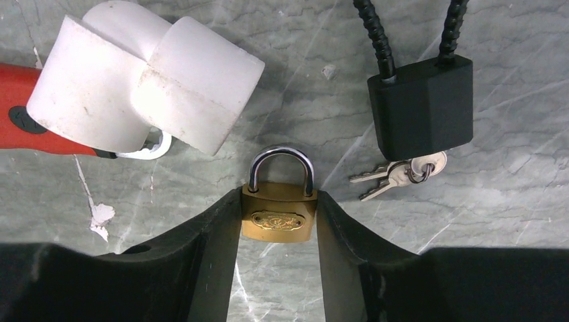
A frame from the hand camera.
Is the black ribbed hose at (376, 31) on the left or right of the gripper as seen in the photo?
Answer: right
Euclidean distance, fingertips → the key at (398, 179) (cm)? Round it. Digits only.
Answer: 6
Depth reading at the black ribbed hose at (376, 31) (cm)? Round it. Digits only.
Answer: 10
